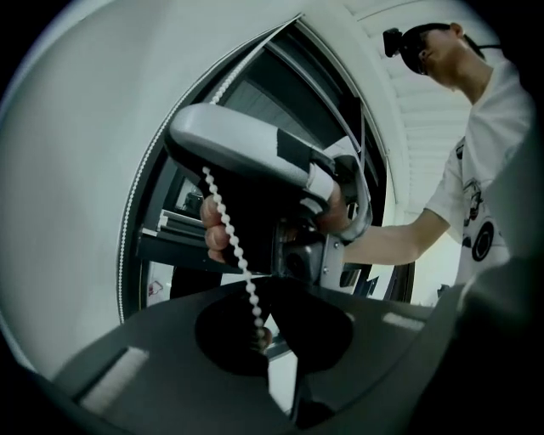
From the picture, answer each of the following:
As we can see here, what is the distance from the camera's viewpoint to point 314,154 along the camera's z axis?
0.081 m

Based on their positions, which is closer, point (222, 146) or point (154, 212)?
point (222, 146)

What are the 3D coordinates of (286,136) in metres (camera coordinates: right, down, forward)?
(0.009, -0.048, 0.069)

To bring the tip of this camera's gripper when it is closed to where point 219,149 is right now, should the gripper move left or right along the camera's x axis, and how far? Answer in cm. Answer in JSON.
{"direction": "left", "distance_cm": 3.3}

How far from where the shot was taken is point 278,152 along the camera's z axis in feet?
0.216

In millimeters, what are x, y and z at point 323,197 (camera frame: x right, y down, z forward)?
(36, -14, 85)

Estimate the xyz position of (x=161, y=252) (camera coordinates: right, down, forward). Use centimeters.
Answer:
(-24.3, 7.9, 22.5)

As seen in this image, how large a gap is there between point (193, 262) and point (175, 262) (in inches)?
1.65

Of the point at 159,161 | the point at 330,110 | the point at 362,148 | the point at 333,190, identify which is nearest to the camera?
the point at 333,190

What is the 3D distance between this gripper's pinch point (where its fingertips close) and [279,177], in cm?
8.6

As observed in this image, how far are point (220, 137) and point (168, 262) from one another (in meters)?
0.312

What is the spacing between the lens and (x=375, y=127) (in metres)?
0.894

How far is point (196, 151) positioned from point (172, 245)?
0.898 feet

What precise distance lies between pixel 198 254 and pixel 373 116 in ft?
5.394

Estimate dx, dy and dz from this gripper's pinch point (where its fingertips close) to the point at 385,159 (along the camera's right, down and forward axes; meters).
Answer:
(1.397, -0.766, 1.083)

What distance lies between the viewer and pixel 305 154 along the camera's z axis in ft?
0.246

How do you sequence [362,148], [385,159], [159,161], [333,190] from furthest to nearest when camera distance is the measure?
[385,159] → [362,148] → [159,161] → [333,190]

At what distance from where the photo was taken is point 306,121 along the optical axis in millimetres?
462

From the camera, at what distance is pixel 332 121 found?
1.786 ft

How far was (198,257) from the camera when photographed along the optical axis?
0.274 metres

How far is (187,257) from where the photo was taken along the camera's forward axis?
0.852 feet

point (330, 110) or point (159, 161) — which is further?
point (330, 110)

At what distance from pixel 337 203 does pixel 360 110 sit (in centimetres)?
120.2

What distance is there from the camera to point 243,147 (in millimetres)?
58

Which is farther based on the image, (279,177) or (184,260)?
(184,260)

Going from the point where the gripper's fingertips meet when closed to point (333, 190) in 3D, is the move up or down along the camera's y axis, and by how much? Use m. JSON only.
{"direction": "up", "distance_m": 0.074}
